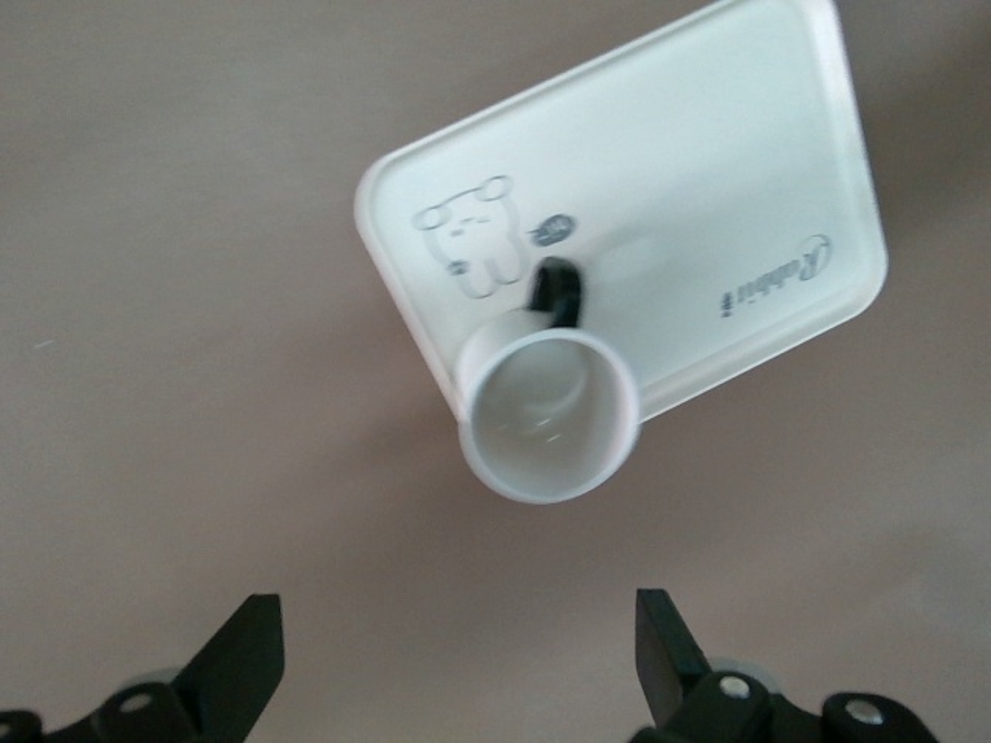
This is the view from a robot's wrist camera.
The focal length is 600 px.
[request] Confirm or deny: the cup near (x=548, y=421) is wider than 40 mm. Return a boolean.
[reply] True
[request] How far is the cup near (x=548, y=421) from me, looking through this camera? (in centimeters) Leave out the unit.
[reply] 39.6
